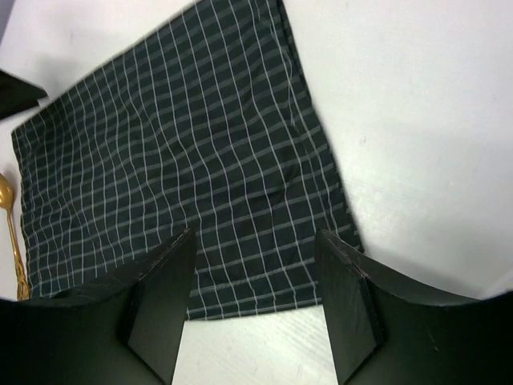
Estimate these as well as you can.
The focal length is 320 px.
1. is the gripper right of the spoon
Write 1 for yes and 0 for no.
1
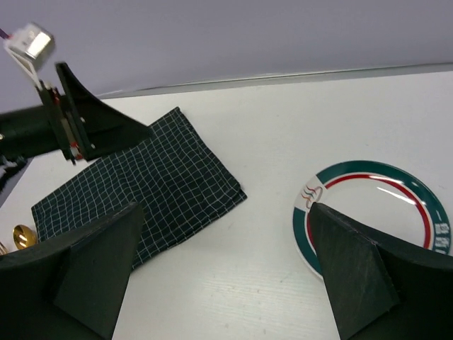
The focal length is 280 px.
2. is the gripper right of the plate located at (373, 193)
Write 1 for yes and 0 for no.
0
